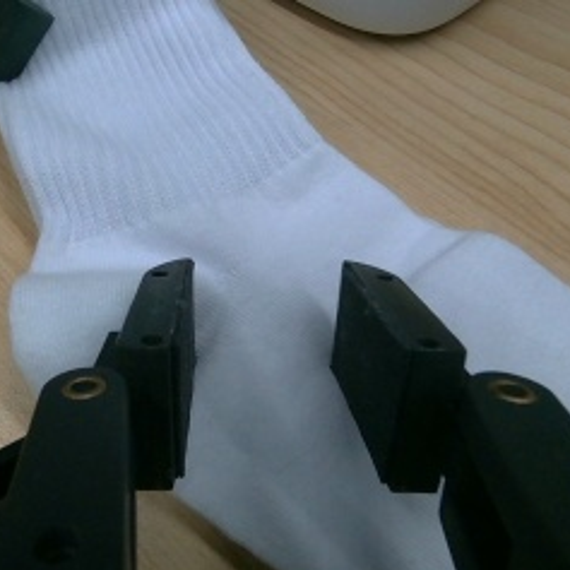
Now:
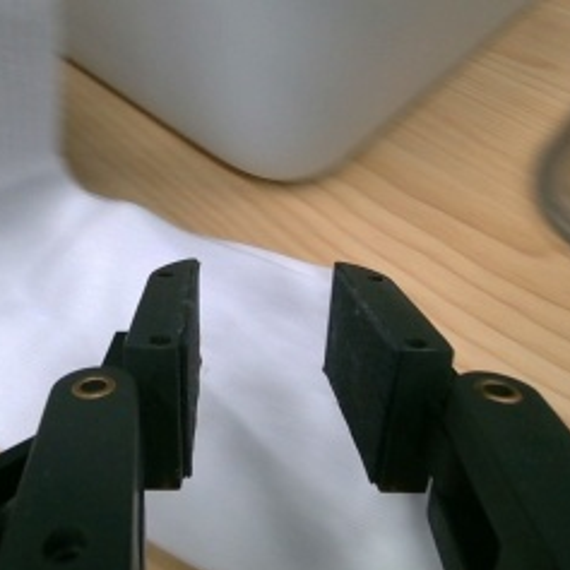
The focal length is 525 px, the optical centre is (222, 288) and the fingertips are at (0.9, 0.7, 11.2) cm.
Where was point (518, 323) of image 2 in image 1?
out of view
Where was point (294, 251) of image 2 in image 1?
[406, 106]
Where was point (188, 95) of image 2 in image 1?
out of view
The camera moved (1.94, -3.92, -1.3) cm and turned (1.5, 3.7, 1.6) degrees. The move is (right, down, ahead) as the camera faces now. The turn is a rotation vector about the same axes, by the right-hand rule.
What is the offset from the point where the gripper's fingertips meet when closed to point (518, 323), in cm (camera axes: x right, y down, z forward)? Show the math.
Same point in image 1: out of view, so can't triangulate
Estimated depth ≈ 16.1 cm
Right of the camera = (x - centre x) × depth / focal length = (518 - 222) × 16.1 / 525 = 9.1 cm
Down from the camera = (y - centre y) × depth / focal length = (323 - 288) × 16.1 / 525 = 1.1 cm
Offset = (right, down, depth) - fingertips = (9.1, 1.1, 16.1) - (0.9, 0.7, 11.2) = (8.2, 0.4, 4.9) cm
Between the fingers? no
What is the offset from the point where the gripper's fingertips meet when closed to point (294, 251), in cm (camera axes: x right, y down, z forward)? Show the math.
Same point in image 1: (406, 106)
Lens distortion: small
With the camera's turn undone = (406, 106) rotated by (-1.5, -3.7, -1.6) degrees = (363, 120)
Parallax in y = 120 - 251 = -131 px
Pixels from centre = 120 - 288 = -168 px
Depth = (focal length × move down - pixels from centre × move ahead) / parallax = (525 × (-3.92) - (-168) × (-1.3)) / (-131) = (-2058 - 218.4) / (-131) = -2276.4 / (-131) = 17.4 cm
Right of the camera = (x - centre x) × depth / focal length = (294 - 222) × 17.4 / 525 = 2.4 cm
Down from the camera = (y - centre y) × depth / focal length = (251 - 288) × 17.4 / 525 = -1.2 cm
Offset = (right, down, depth) - fingertips = (2.4, -1.2, 17.4) - (0.9, 0.7, 11.2) = (1.5, -1.9, 6.2) cm
Between the fingers? no
